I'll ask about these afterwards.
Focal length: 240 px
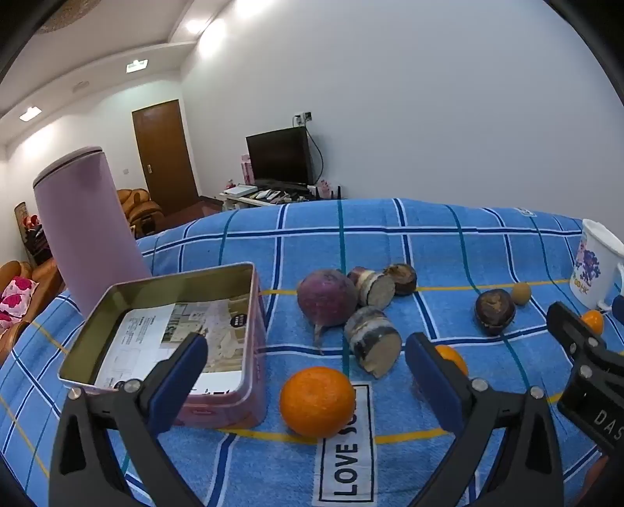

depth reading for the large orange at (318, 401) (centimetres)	12
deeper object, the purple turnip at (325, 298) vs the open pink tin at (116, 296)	open pink tin
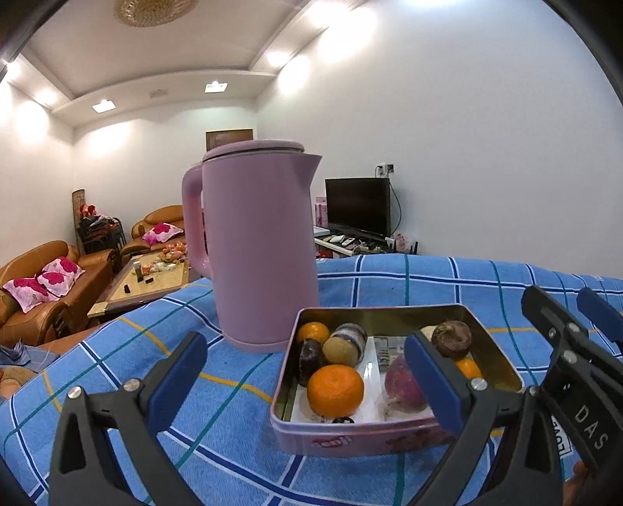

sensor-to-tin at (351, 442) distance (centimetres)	13
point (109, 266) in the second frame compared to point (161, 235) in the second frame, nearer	point (109, 266) in the second frame
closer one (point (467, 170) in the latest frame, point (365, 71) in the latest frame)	point (467, 170) in the latest frame
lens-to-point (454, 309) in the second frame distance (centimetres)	24
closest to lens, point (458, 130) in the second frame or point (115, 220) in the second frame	point (458, 130) in the second frame
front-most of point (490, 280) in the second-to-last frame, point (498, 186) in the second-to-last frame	point (490, 280) in the second-to-last frame
